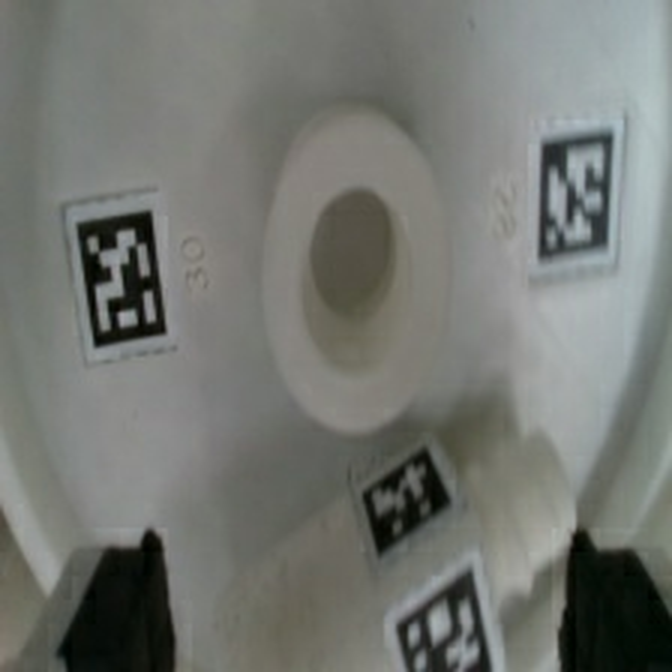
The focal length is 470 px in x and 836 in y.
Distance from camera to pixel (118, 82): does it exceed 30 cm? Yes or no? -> No.
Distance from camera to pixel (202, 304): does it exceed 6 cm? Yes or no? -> Yes.
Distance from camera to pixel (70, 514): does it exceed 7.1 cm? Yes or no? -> Yes.
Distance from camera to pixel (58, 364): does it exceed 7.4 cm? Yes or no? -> Yes.
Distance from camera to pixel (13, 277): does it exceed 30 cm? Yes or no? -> No.
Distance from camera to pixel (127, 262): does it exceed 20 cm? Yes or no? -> No.
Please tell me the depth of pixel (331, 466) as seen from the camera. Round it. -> 14 cm from the camera.
